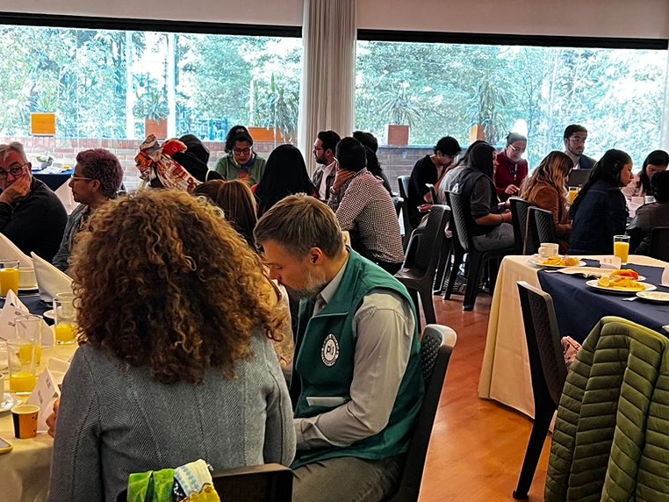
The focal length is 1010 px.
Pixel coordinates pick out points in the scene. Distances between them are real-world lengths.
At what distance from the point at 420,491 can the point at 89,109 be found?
748 centimetres

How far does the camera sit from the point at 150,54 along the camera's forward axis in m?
10.4

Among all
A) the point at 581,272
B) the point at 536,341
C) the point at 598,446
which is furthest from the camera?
the point at 581,272

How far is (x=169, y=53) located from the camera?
10.5 m

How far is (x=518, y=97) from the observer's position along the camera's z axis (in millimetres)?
11242

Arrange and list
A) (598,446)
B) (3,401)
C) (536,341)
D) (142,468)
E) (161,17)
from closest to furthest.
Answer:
1. (142,468)
2. (3,401)
3. (598,446)
4. (536,341)
5. (161,17)

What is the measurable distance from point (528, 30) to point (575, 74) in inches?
31.7

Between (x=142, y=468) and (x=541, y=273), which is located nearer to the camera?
(x=142, y=468)

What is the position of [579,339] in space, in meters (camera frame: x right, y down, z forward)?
(1.03, 0.37, 4.25)

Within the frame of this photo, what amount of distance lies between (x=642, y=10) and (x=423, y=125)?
2.68 m

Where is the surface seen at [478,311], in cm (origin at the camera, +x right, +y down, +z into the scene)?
(109, 46, 761)

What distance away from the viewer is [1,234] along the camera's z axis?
4023 mm

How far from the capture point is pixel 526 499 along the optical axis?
3840 mm

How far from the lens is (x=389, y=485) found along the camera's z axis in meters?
2.61

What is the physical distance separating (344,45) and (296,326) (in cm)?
759

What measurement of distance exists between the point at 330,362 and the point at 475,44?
8800 mm

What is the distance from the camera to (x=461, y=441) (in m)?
4.51

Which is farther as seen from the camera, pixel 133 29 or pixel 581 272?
pixel 133 29

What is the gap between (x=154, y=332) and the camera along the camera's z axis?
1785mm

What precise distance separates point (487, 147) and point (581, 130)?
7.11ft

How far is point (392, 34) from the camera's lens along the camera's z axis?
1063cm

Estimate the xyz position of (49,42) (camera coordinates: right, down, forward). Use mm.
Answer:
(-2863, -2095, 10154)

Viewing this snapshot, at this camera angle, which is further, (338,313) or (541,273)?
(541,273)
